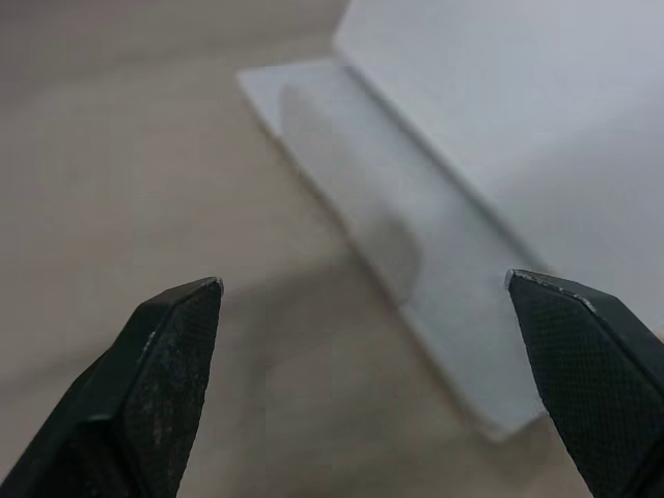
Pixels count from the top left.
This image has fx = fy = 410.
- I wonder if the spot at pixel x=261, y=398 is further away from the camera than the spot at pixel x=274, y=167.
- No
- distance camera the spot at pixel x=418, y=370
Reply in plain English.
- From the lens, the spot at pixel x=418, y=370 is about 0.122m away.
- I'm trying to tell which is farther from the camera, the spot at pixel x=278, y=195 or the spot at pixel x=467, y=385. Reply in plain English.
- Of the spot at pixel x=278, y=195 and the spot at pixel x=467, y=385, the camera is farther from the spot at pixel x=278, y=195.
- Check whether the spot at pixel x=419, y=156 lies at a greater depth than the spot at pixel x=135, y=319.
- Yes
